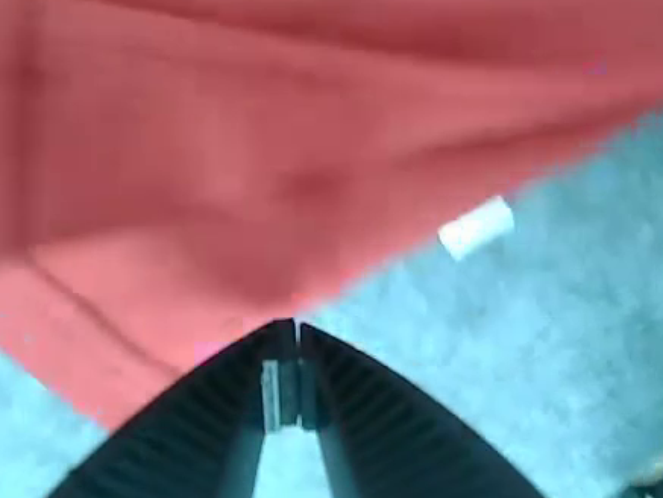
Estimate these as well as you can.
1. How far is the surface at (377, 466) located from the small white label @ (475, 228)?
6.5 cm or so.
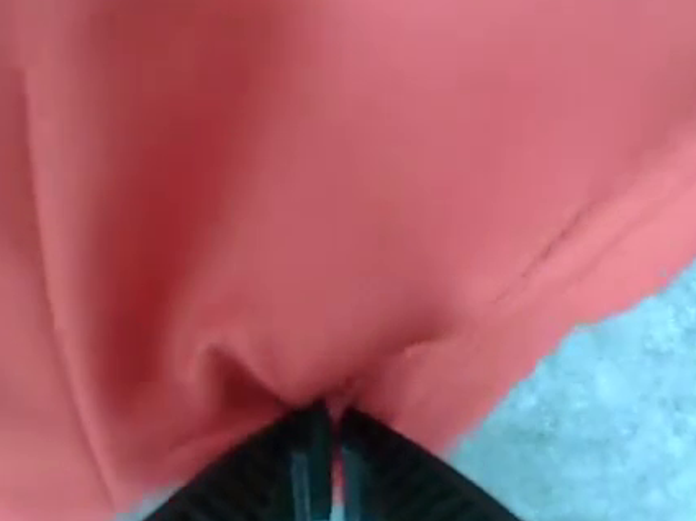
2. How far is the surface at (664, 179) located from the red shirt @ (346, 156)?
4.6 cm or so.
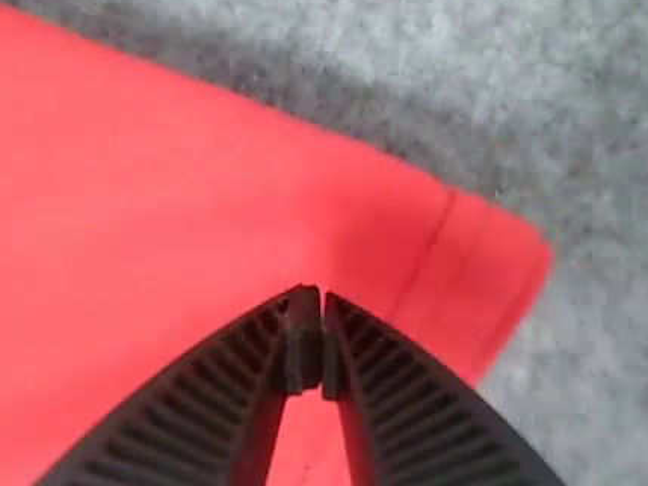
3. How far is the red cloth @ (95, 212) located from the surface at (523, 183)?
9.2 cm or so.
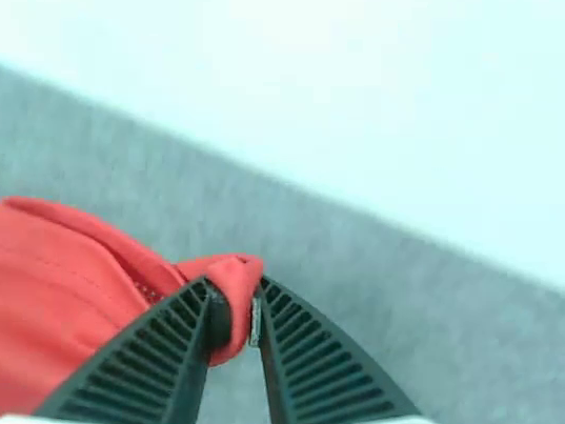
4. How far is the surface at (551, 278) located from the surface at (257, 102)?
31.7 cm or so.
